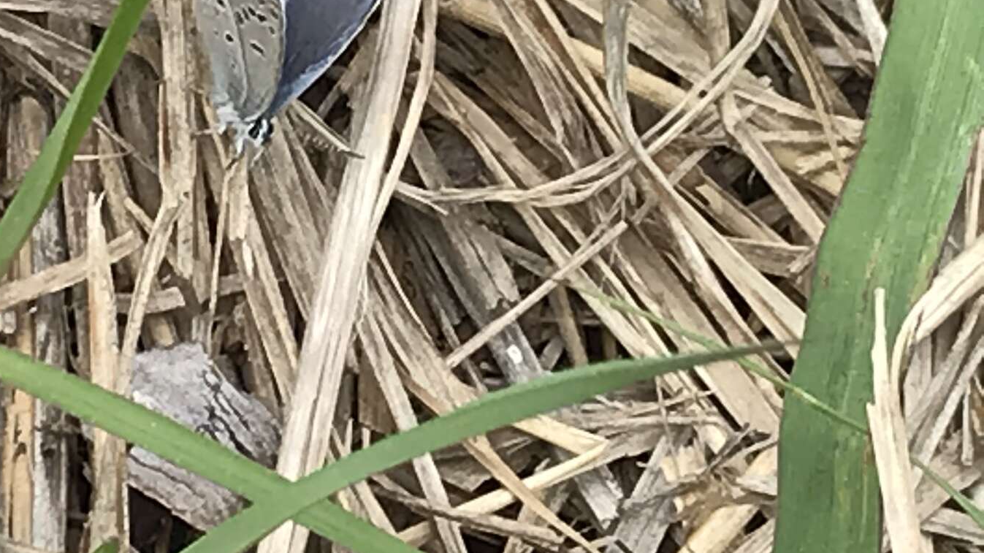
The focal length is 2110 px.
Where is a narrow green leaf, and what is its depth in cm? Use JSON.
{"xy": [85, 89], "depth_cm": 14.4}
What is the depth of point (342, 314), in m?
0.173
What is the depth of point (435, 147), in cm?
18.5
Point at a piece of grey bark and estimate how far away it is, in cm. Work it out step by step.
Pixel: (203, 413)
Edge pixels: (182, 343), (212, 527)
Apparent size = √((212 - 182)² + (527 - 343)²) = 186 px
Real size ≈ 1.5 cm
Distance from the camera = focal length × real size / apparent size = 2110 × 1.5 / 186 = 17.0 cm
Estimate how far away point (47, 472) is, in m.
0.171
